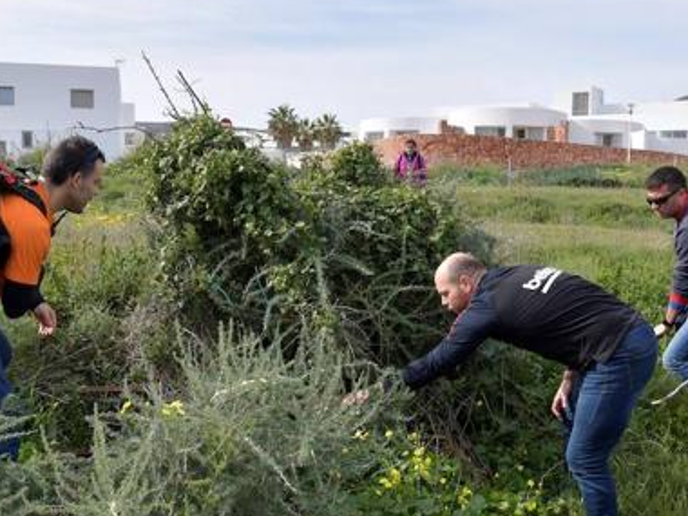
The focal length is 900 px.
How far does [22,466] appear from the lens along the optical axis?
3540mm

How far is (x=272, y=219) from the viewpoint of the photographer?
16.6 feet

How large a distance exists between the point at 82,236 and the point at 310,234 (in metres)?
3.46

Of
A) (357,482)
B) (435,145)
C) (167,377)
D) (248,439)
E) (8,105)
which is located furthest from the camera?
(8,105)

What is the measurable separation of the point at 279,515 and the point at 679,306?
337 centimetres

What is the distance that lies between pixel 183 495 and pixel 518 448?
250 cm

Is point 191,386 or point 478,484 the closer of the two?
point 191,386

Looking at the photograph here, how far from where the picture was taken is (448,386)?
5.24 meters

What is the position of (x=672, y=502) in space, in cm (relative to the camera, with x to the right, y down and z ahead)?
(175, 130, 475)

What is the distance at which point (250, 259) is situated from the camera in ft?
17.2

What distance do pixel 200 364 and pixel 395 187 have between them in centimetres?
191

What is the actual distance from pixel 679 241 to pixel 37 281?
3.85 meters

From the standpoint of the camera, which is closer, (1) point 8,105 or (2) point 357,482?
(2) point 357,482

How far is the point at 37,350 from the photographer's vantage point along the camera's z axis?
541cm

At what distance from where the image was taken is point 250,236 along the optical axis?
16.7 feet

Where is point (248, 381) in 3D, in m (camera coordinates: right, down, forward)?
(-0.37, 0.48, 3.52)

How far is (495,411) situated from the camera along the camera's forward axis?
536 centimetres

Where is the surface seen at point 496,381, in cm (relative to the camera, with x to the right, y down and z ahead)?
(91, 73, 532)

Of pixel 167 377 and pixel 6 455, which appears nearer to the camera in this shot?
pixel 6 455

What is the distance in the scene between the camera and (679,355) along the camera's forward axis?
5.68 meters

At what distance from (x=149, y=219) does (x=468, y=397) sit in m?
2.18

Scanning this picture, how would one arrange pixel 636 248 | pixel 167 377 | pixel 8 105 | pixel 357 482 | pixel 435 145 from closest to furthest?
pixel 357 482 → pixel 167 377 → pixel 636 248 → pixel 435 145 → pixel 8 105

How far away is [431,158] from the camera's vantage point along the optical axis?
34462 millimetres
